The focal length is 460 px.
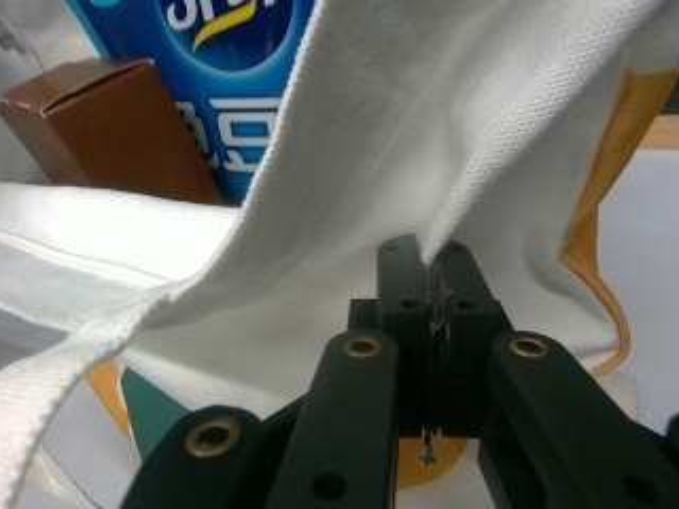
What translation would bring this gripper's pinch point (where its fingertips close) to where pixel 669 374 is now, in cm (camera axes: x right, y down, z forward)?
(15.4, 5.6, 11.4)

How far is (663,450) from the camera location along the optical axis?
5.2 centimetres

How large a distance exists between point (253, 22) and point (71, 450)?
0.28 meters

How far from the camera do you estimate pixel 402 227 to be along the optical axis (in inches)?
4.75

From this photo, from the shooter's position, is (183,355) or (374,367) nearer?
(374,367)

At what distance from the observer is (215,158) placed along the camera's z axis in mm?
234

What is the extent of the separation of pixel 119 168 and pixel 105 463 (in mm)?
184

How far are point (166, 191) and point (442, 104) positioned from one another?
0.17 m

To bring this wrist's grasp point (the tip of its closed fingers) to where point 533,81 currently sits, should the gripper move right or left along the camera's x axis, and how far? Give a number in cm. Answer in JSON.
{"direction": "right", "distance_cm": 1.9}

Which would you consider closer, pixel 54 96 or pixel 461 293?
pixel 461 293

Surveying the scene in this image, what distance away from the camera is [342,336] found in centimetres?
7.5

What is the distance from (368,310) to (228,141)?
160 mm

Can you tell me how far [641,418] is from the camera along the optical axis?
0.707 ft

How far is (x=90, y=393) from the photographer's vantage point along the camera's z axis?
327 mm

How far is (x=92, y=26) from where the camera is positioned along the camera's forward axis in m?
0.23

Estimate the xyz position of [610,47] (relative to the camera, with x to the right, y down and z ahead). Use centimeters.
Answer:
(4.6, -3.5, 7.5)

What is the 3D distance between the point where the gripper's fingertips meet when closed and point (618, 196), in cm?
28.7

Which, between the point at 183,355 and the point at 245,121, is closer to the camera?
the point at 183,355

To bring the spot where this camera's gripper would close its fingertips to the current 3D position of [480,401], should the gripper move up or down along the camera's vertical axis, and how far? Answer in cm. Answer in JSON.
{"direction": "down", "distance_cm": 1.9}

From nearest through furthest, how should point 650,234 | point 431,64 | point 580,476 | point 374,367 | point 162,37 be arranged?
point 580,476 < point 374,367 < point 431,64 < point 162,37 < point 650,234

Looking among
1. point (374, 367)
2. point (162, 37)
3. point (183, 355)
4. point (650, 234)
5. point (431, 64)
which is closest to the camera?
point (374, 367)

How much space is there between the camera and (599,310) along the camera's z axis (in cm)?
15.4

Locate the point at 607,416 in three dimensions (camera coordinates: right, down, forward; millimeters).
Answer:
(33, 20, 54)

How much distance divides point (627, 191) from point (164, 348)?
1.080ft

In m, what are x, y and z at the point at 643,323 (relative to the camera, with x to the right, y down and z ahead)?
(0.173, 0.039, 0.249)

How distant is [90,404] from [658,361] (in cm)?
35.1

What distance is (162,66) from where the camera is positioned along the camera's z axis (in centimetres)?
22.4
